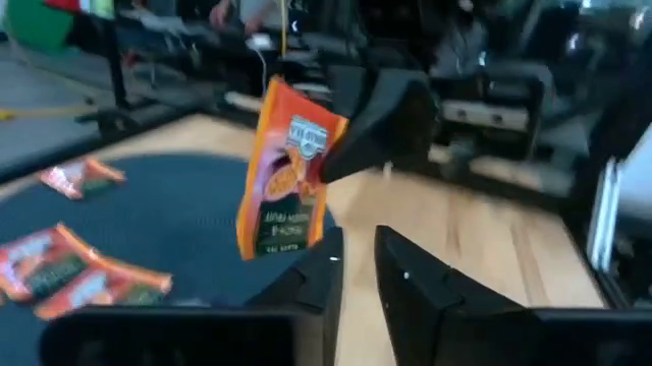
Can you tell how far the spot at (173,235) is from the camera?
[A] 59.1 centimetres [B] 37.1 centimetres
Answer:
[B] 37.1 centimetres
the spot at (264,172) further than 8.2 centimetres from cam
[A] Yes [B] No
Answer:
[A] Yes
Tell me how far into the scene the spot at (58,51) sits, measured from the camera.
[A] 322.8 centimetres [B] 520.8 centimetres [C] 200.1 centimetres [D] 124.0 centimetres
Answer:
[A] 322.8 centimetres
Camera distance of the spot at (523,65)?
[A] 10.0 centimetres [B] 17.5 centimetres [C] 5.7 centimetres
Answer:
[B] 17.5 centimetres
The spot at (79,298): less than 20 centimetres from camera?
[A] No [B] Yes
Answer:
[A] No
